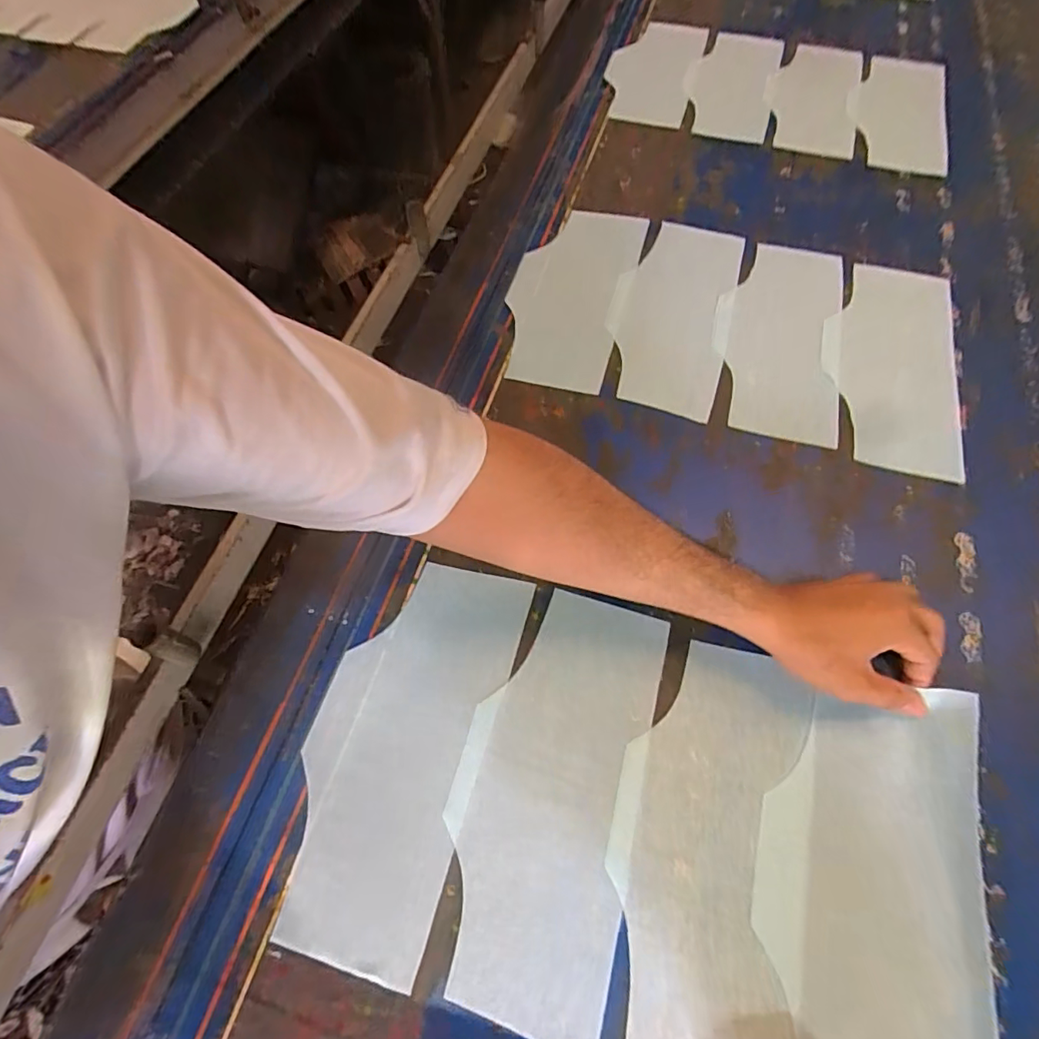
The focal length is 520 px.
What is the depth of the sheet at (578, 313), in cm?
62.5
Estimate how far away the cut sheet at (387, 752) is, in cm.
40.9
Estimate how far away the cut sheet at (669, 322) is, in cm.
60.3
